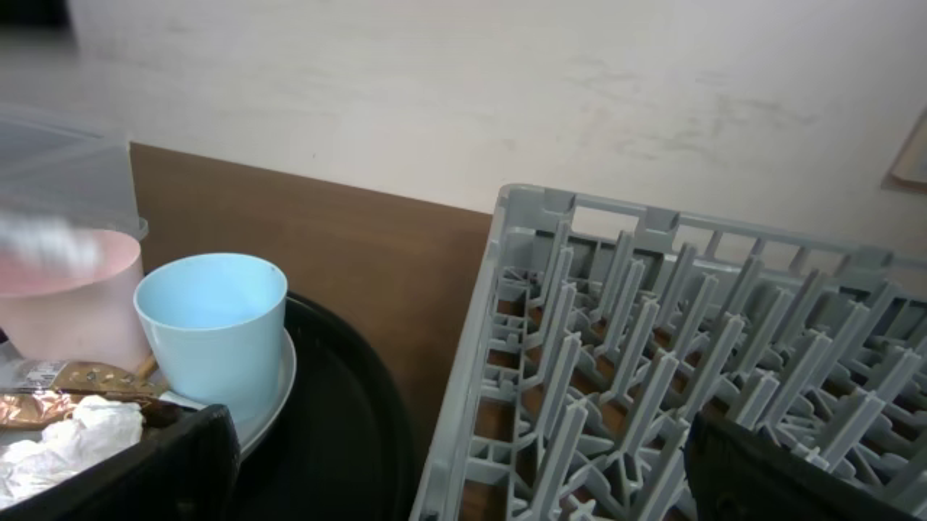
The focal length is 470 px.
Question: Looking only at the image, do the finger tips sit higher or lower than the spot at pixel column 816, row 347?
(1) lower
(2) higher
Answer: 1

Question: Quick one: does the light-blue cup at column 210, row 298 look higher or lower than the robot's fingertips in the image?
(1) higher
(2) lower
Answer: 1

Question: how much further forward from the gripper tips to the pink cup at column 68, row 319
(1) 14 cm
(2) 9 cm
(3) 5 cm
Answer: 1

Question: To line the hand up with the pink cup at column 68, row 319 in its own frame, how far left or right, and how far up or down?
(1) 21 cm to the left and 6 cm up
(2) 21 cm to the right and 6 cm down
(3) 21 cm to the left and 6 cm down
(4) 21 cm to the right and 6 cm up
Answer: 3

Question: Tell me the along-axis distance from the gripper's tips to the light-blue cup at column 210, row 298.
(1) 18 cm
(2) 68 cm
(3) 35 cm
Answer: 1

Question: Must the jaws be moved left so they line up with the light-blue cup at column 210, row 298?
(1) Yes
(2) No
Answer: 1

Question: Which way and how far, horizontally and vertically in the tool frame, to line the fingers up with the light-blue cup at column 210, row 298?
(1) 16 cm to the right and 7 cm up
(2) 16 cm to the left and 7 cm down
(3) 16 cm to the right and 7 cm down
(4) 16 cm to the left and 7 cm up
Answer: 2

